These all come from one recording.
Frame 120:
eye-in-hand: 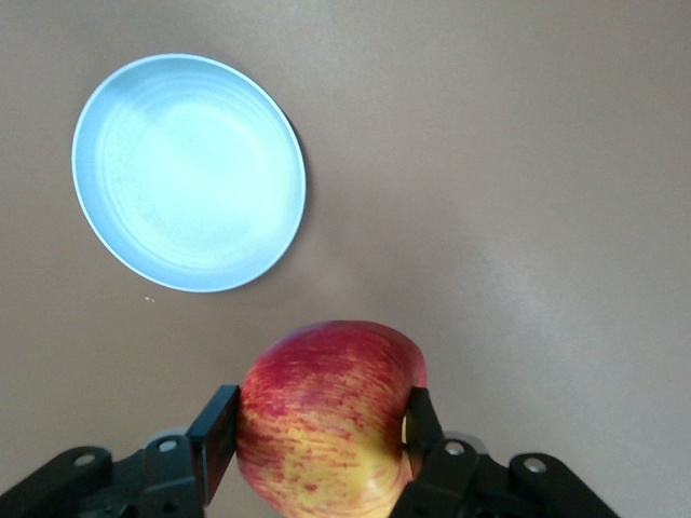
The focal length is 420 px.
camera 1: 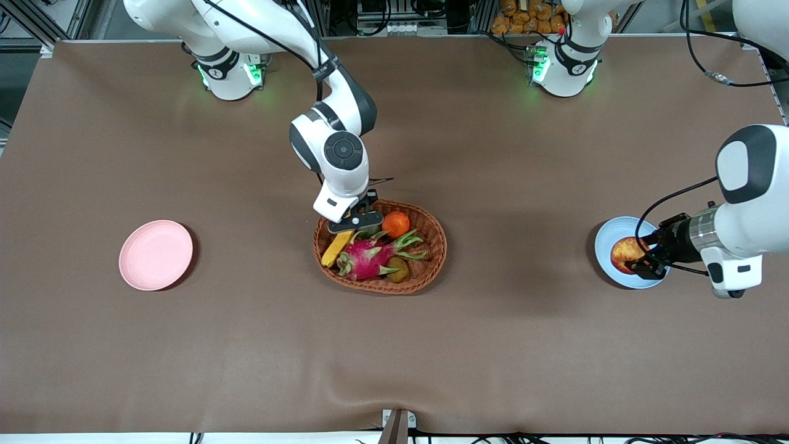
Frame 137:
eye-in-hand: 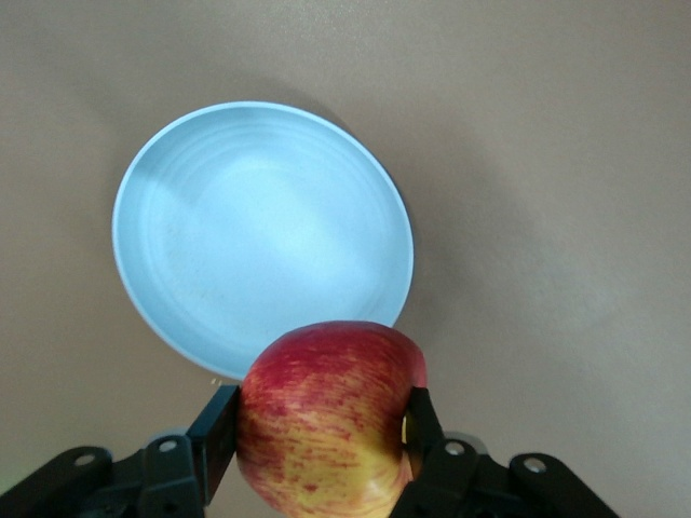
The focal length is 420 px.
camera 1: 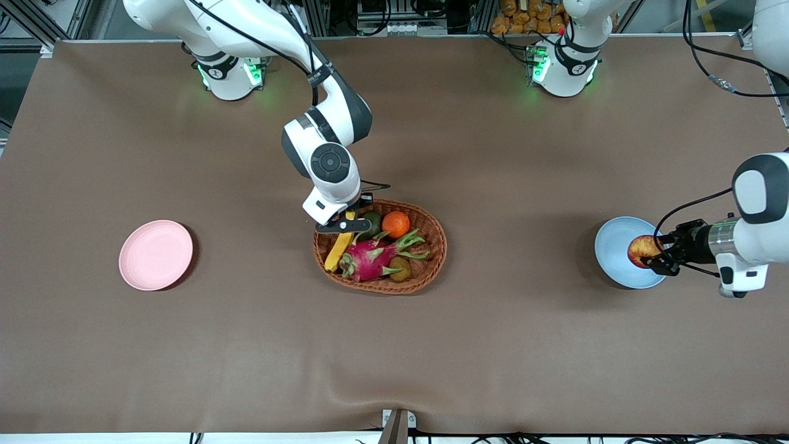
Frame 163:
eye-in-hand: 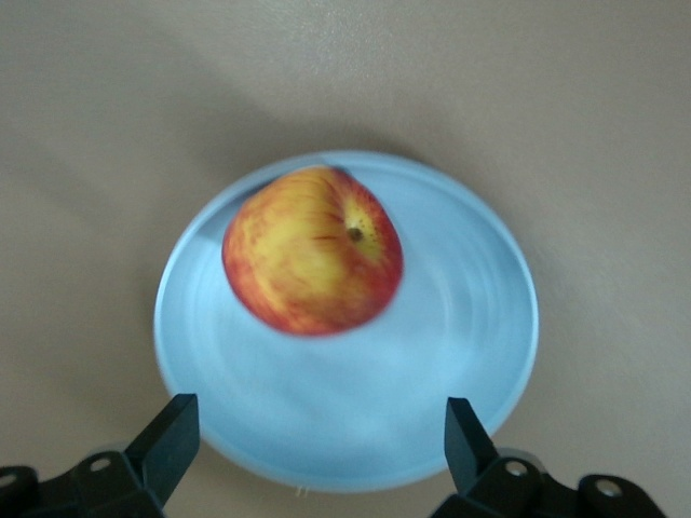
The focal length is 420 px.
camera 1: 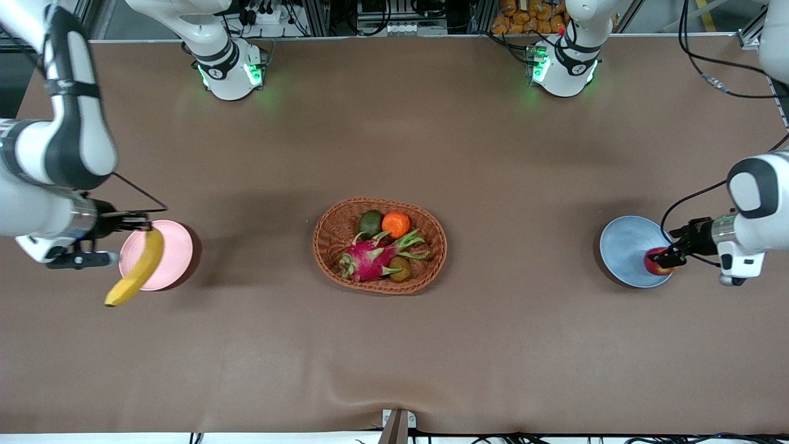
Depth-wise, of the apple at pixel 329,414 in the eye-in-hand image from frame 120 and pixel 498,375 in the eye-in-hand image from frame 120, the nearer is the apple at pixel 329,414 in the eye-in-hand image from frame 120.
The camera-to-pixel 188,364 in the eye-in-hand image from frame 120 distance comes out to 439 mm.
